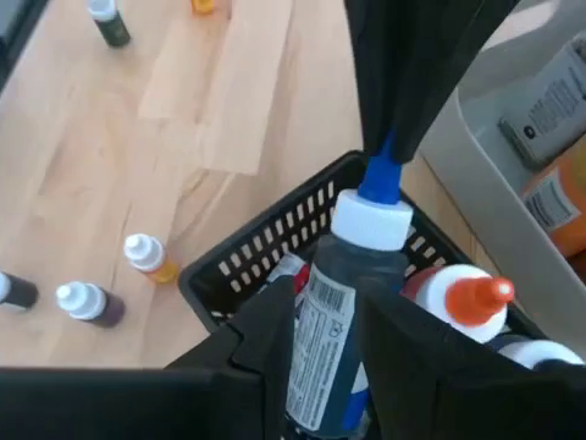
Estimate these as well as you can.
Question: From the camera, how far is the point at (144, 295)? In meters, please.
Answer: It's about 0.230 meters away.

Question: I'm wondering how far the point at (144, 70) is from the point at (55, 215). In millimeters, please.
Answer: Around 122 millimeters.

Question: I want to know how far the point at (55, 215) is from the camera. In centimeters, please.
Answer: Its depth is about 24.9 centimeters.

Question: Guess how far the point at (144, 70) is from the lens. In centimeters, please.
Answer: Somewhere near 29.2 centimeters.

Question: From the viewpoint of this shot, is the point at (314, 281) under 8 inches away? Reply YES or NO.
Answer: YES

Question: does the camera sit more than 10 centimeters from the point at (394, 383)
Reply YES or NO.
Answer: NO

